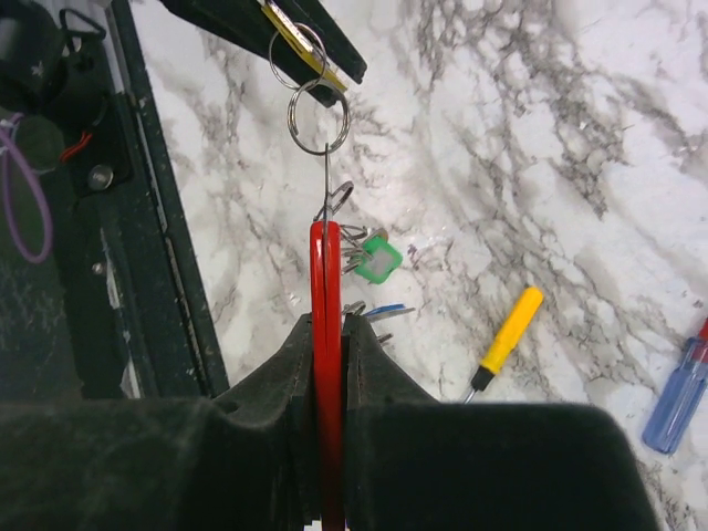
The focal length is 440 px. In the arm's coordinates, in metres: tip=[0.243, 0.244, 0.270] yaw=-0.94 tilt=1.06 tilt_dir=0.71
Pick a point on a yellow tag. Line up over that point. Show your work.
Yellow tag: pixel (283, 24)
Where the gripper would land: (395, 341)
Gap right in the picture ≈ -0.009 m
Gap up in the picture ≈ 0.087 m
Picture right, in the arm's axes = (cos(yaw), sin(yaw)) = (cos(-0.94), sin(-0.94)) = (0.590, -0.808)
Picture up, in the arm's axes = (-sin(yaw), cos(yaw)) = (0.808, 0.590)
Move = gap right × picture right + gap up × picture up = -0.009 × (0.590, -0.808) + 0.087 × (0.808, 0.590) = (0.065, 0.059) m
Target = tip + move = (0.243, 0.244) + (0.065, 0.059) = (0.308, 0.303) m
Distance to move = √(0.065² + 0.059²) = 0.088 m
Lined up before the move (within 0.02 m)? 0.088 ≥ 0.02, so no
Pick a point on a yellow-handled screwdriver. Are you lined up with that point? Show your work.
Yellow-handled screwdriver: pixel (510, 334)
Where the gripper would land: (395, 341)
Gap right in the picture ≈ 0.098 m
Gap up in the picture ≈ 0.003 m
Picture right, in the arm's axes = (cos(yaw), sin(yaw)) = (cos(-0.94), sin(-0.94)) = (0.590, -0.808)
Picture up, in the arm's axes = (-sin(yaw), cos(yaw)) = (0.808, 0.590)
Move = gap right × picture right + gap up × picture up = 0.098 × (0.590, -0.808) + 0.003 × (0.808, 0.590) = (0.060, -0.077) m
Target = tip + move = (0.243, 0.244) + (0.060, -0.077) = (0.303, 0.167) m
Distance to move = √(0.060² + (-0.077)²) = 0.098 m
Lined up (within 0.02 m)? 0.098 ≥ 0.02, so no
